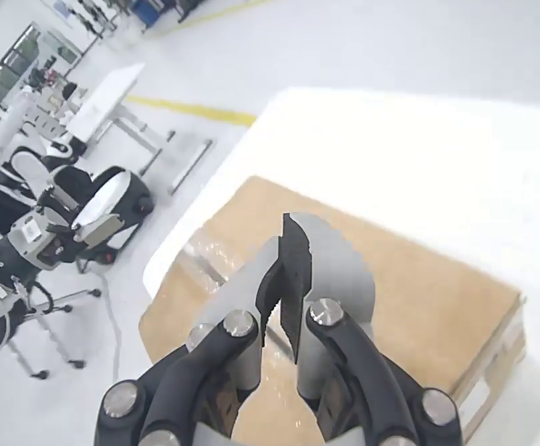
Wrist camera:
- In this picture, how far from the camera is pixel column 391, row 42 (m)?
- 1.678 m
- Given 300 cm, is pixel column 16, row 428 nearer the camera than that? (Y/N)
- Y
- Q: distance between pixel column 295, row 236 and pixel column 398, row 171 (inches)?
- 16.2 in
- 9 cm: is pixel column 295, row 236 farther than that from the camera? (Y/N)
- Y
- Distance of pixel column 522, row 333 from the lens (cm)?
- 20.7 cm
